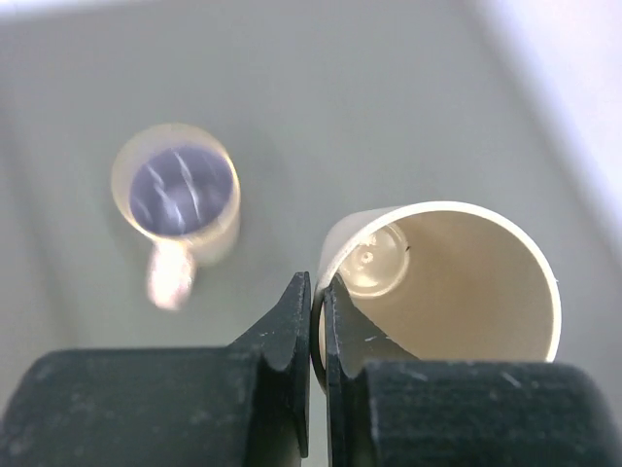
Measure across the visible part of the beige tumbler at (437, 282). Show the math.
Actual span: about 8.3 cm
Edges: (316, 285), (555, 280)
Span in pixels = sqrt((555 - 316)^2 + (285 - 280)^2) = 239 px
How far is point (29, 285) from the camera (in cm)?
36.5
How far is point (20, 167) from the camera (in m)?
0.396
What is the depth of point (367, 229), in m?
0.127
